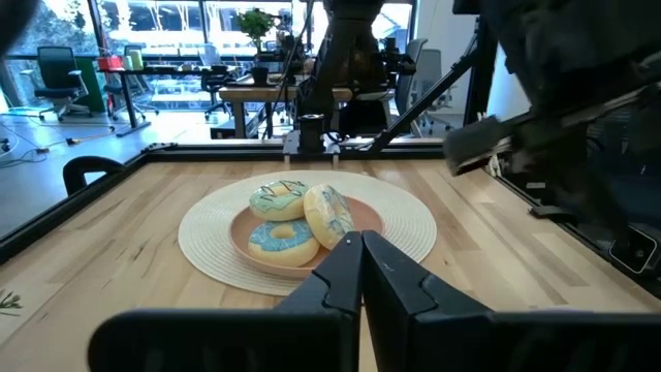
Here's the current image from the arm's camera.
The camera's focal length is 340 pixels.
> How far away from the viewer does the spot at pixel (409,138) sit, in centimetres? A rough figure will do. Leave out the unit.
85
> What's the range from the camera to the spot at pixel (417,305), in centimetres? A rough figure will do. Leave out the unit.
6
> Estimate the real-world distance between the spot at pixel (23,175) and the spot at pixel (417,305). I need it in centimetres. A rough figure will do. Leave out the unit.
407
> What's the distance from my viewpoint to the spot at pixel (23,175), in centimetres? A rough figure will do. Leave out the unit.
300
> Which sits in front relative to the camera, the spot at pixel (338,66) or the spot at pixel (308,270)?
spot at pixel (308,270)
